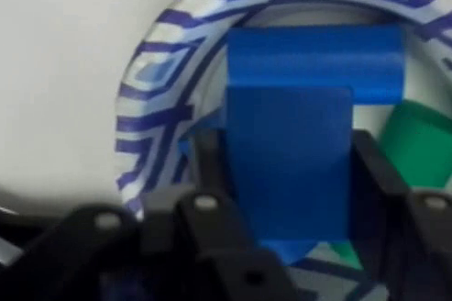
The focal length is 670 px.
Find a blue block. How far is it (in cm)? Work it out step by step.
Position in the image: (345, 57)
Edges: (229, 66), (404, 64)
Size in pixels = √((404 - 229)² + (66 - 64)²) = 175 px
Physical size ≈ 4.8 cm
Depth = focal length · physical size / size in pixels = 670 · 4.8 / 175 = 18.4 cm
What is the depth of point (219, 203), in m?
0.127
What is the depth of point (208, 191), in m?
0.130
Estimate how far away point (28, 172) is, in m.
0.305
